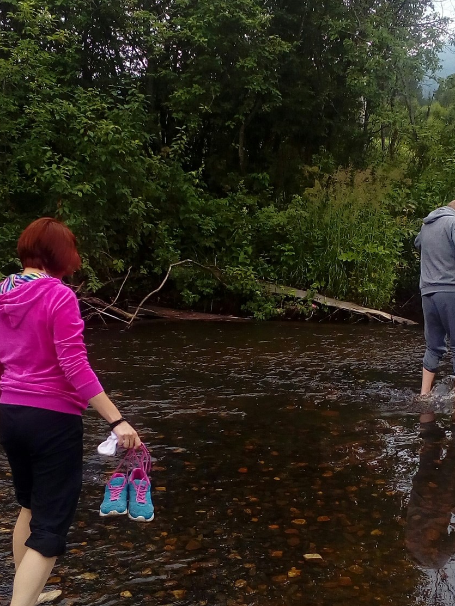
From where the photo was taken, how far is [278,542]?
14.7 feet

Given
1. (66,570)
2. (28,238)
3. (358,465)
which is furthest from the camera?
(358,465)

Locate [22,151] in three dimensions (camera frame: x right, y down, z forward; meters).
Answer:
(-3.51, -2.61, 12.82)

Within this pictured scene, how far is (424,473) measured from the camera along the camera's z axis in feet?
18.5

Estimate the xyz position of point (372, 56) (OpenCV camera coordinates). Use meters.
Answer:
(3.33, -5.65, 16.43)

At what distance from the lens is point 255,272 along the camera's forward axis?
14.1m

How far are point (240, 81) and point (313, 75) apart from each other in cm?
235

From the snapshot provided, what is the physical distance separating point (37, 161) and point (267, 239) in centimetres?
460

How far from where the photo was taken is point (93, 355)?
1057cm

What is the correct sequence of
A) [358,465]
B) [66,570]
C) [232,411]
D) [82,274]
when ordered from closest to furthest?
[66,570] → [358,465] → [232,411] → [82,274]

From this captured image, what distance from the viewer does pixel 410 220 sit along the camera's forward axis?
14780 millimetres

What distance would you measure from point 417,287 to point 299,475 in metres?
9.58

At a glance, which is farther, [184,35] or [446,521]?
[184,35]

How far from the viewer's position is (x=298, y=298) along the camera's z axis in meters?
14.0

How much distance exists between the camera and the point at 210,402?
25.8 feet

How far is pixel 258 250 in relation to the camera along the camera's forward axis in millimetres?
14764

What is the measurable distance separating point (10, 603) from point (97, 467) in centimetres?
213

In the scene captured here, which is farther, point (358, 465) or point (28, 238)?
point (358, 465)

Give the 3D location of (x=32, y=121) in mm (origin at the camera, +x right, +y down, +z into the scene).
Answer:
(-3384, -3179, 12962)

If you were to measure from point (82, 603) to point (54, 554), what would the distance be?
685mm

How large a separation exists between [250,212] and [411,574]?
11.9 meters

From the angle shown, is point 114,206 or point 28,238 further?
point 114,206

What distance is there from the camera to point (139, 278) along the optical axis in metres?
14.6
